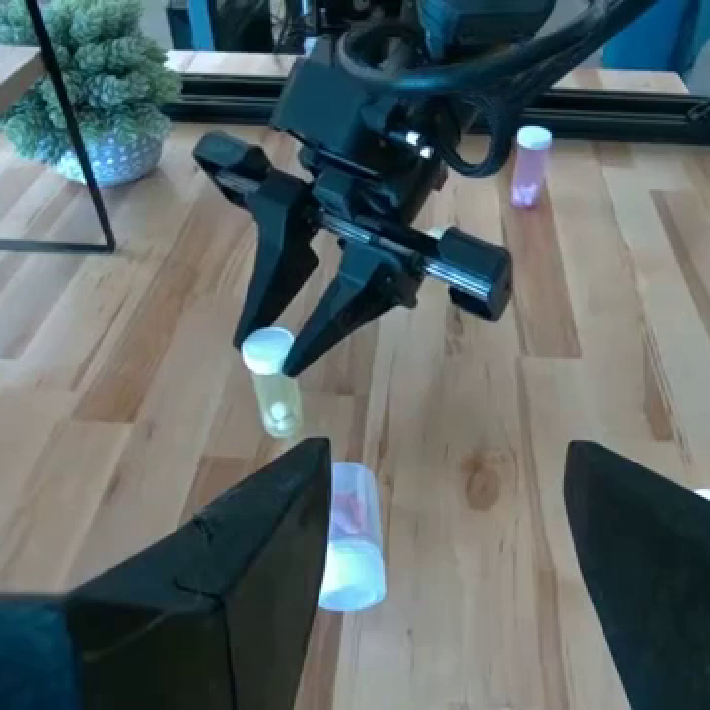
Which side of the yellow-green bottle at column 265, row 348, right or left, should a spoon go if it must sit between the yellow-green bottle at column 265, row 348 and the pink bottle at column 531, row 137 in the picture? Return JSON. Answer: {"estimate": "right"}
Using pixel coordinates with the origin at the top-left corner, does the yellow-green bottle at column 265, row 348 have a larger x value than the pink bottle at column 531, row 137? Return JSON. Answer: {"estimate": "no"}
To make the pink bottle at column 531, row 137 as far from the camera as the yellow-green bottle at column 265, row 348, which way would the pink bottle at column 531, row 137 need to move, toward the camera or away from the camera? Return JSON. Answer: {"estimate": "toward the camera"}
